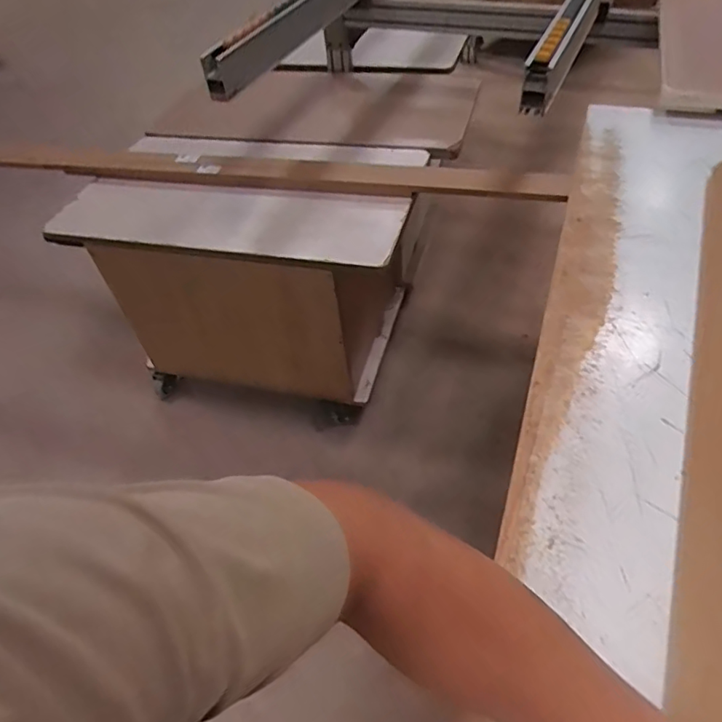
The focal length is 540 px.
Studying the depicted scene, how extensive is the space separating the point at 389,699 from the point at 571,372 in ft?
2.80

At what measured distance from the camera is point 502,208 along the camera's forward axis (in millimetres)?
2021

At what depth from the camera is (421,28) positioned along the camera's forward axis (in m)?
2.00

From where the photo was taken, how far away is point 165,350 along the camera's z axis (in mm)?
1640

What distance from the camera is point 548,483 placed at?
19.92 inches

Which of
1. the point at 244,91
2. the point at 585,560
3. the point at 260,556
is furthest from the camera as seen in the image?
the point at 244,91

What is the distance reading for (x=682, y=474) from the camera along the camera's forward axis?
498 millimetres

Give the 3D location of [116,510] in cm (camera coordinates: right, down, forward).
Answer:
(-9.7, 5.9, 21.3)

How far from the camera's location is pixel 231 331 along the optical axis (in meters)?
1.54

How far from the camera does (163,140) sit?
1.53 metres

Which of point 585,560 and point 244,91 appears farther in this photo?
point 244,91

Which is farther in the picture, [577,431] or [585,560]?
[577,431]

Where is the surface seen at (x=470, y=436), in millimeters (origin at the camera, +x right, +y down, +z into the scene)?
(338, 233, 1665)

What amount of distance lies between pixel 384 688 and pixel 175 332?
42.06 inches

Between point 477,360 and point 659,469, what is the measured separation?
1.29 meters

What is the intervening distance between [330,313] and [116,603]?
1218mm

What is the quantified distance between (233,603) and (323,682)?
105.7 cm

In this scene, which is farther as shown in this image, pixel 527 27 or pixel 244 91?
pixel 527 27

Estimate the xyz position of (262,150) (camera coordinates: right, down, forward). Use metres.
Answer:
(-0.259, -0.554, 1.418)

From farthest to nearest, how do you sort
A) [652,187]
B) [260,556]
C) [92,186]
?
[92,186] > [652,187] > [260,556]

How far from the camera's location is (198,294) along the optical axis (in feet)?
4.72

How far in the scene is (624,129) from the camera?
3.091 feet

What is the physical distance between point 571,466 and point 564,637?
241 mm
